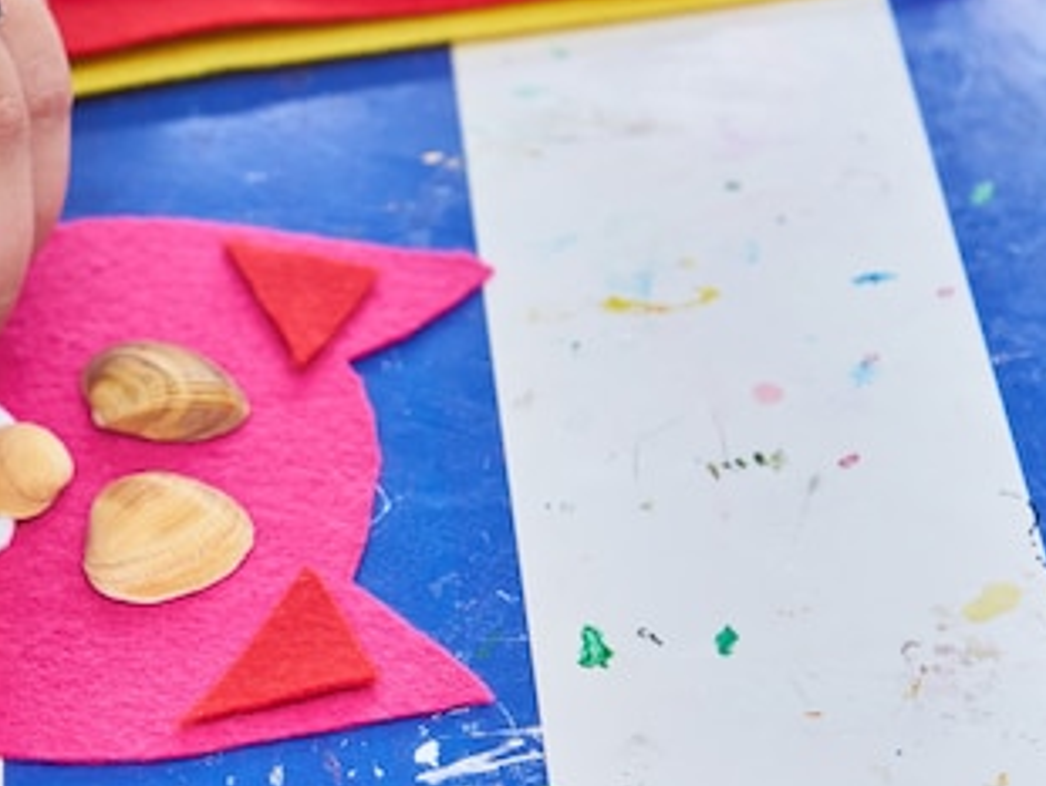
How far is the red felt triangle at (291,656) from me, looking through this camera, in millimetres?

about 440 millimetres

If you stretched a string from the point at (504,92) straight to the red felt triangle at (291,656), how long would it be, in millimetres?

about 109 millimetres

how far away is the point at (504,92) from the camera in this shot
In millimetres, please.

about 513 millimetres

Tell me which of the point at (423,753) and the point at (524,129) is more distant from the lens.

the point at (524,129)

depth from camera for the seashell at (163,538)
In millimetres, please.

about 451 millimetres

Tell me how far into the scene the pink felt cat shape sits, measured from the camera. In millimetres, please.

about 464 millimetres

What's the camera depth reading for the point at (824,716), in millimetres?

about 432 millimetres

